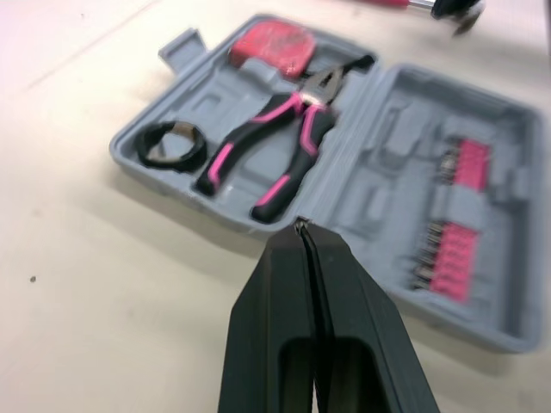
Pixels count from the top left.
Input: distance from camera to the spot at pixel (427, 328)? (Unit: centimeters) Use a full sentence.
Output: The spot at pixel (427, 328) is at a depth of 17.1 centimeters.
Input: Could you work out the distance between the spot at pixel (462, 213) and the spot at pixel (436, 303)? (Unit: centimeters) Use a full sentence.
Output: The straight-line distance between the spot at pixel (462, 213) and the spot at pixel (436, 303) is 6.1 centimeters.
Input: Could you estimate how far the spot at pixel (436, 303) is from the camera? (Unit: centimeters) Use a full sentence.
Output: The spot at pixel (436, 303) has a depth from the camera of 16.0 centimeters.
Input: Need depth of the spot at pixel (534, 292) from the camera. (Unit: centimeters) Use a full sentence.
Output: The spot at pixel (534, 292) appears at a camera distance of 16.5 centimeters.
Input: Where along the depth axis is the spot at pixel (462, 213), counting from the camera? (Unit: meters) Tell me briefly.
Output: The depth of the spot at pixel (462, 213) is 0.192 meters.
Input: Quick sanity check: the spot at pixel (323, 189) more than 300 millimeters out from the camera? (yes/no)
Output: no
